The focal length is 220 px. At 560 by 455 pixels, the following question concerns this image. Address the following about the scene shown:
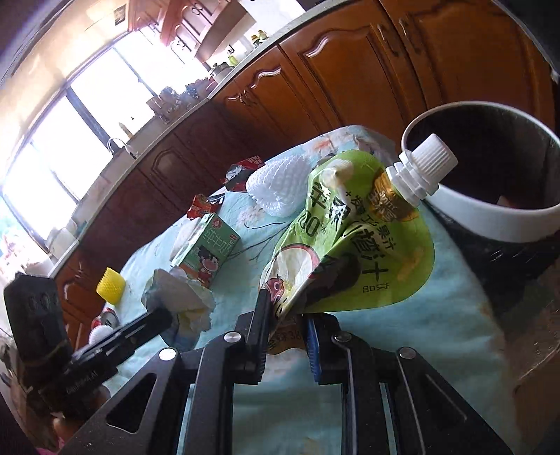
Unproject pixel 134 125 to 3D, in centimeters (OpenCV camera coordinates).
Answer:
(-134.9, -103.3, 139.2)

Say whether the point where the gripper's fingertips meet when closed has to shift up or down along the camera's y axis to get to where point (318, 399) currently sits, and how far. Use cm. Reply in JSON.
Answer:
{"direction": "down", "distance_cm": 6.0}

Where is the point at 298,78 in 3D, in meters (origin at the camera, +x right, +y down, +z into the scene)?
(0.056, -0.670, 0.715)

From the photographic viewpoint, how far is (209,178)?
1493 millimetres

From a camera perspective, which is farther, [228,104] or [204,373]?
[228,104]

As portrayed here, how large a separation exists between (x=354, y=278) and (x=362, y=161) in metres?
0.05

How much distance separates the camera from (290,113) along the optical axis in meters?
0.95

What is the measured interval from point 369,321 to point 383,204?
8.3 cm

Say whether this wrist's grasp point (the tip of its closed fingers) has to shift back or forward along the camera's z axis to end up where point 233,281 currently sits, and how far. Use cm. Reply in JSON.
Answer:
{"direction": "forward", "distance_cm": 10.0}

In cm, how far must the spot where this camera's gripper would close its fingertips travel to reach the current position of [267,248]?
10.7

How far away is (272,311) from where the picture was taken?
100 mm

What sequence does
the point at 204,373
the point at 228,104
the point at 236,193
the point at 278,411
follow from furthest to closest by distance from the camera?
1. the point at 228,104
2. the point at 236,193
3. the point at 278,411
4. the point at 204,373

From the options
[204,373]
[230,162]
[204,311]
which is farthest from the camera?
[230,162]

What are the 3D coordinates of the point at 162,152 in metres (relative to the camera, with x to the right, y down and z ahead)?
(-0.847, -0.608, 1.236)

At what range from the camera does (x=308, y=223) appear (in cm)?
10.0

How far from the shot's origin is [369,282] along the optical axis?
0.262ft

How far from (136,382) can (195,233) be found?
8.86 inches

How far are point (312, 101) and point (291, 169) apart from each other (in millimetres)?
796

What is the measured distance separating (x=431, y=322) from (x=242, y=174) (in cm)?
29.5

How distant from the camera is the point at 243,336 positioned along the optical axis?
0.08 m

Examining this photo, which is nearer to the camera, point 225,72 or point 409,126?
point 409,126

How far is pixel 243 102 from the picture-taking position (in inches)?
41.84

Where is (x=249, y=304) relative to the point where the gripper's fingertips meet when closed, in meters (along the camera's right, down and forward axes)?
(-0.034, 0.024, 0.065)

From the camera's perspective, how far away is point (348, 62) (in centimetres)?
51.8

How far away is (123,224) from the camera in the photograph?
120.7cm

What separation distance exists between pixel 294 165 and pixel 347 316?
0.497ft

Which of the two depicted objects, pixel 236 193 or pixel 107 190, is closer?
pixel 236 193
